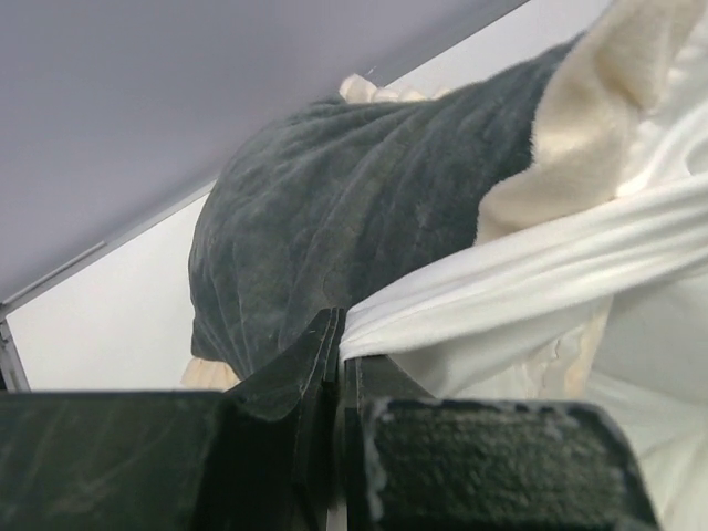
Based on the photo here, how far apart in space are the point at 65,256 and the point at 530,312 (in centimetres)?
71.2

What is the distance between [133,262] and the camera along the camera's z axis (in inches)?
25.20

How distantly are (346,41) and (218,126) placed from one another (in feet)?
0.732

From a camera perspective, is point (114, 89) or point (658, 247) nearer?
point (658, 247)

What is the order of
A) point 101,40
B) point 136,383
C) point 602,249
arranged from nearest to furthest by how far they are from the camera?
point 602,249, point 101,40, point 136,383

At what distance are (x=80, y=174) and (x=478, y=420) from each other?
0.640 metres

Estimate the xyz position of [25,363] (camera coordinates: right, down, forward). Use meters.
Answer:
(-0.467, 0.131, 0.600)

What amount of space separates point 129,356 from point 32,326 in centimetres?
16.6

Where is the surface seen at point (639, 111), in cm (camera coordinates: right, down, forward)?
(8.2, -4.6, 12.5)

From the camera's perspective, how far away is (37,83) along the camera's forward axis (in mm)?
437

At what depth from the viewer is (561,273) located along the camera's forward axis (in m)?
0.120

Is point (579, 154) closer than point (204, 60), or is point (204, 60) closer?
point (579, 154)

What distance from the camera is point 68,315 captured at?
620 millimetres

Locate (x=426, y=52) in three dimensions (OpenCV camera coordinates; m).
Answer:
(0.113, -0.363, 0.719)

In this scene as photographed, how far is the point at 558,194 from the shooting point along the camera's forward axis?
128 millimetres

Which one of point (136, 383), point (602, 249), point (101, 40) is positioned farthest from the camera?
point (136, 383)

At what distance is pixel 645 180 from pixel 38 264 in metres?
0.743

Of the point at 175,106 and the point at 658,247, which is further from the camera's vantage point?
the point at 175,106

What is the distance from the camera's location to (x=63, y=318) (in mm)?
619

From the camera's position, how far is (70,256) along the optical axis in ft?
2.114

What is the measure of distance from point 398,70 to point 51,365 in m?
0.687

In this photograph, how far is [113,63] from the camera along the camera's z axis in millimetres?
464

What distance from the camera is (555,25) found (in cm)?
72.5
